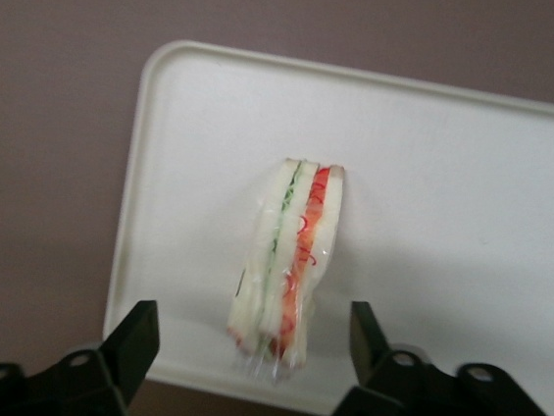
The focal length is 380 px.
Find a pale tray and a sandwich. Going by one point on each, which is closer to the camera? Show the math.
Pale tray: at (459, 194), depth ≈ 28.7 cm
Sandwich: at (286, 258), depth ≈ 23.2 cm
Depths: 23.2 < 28.7
Answer: sandwich
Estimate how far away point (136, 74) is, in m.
0.299
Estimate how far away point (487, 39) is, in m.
0.280
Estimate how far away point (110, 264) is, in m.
0.310
